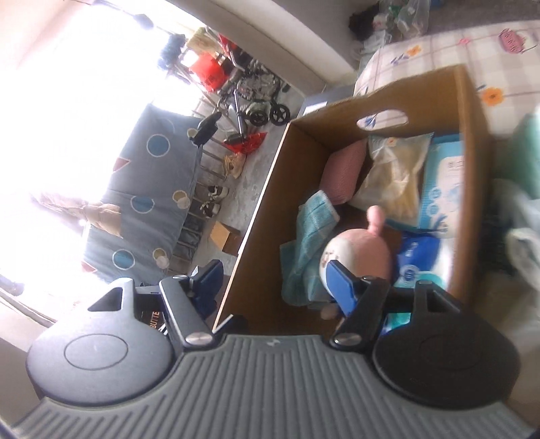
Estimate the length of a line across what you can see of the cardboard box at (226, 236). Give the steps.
Physical span ≈ 15.3 cm
Edge pixels: (221, 250), (231, 227)
Span in pixels = sqrt((231 - 221)^2 + (250 - 227)^2) = 25 px
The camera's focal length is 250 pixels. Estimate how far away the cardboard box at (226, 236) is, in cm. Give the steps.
Distance = focal length * physical span / span in pixels = 250 * 15.3 / 25 = 153.0 cm
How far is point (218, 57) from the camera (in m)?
1.899
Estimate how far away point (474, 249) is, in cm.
14.9
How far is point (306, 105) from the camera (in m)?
0.766
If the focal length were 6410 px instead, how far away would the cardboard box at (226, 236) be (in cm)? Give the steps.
Distance = focal length * physical span / span in pixels = 6410 * 15.3 / 25 = 3922.9 cm
